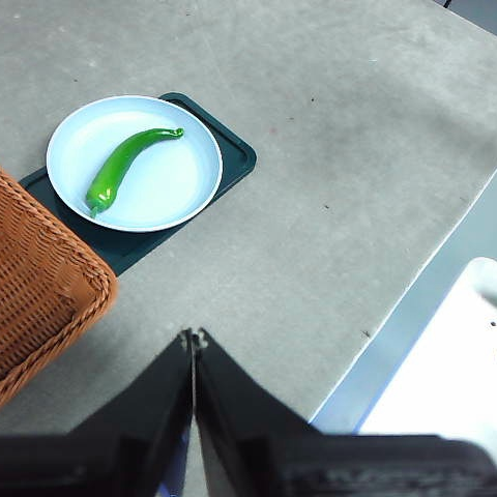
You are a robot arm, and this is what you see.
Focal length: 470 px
Poking the pepper near <101, 192> so it moves away from the image's vertical centre line: left or right side?
[A] left [B] right
-> B
The pepper near <101, 192> would end up on which side, left or right, if the picture were turned through 180°?
[A] left [B] right
-> B
